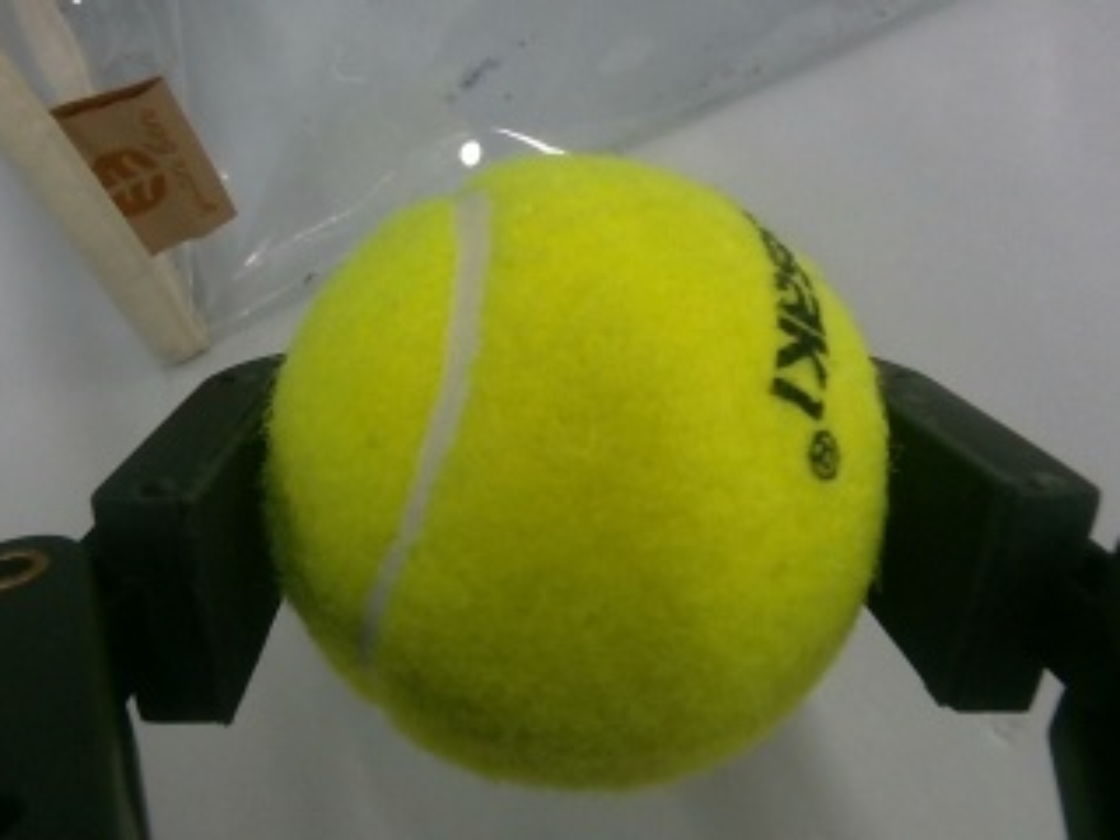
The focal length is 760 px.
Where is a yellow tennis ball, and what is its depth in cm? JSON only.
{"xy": [579, 428], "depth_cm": 6.4}
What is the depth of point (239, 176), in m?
0.177
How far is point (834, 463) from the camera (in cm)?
6.9
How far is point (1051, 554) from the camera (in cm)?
7.1
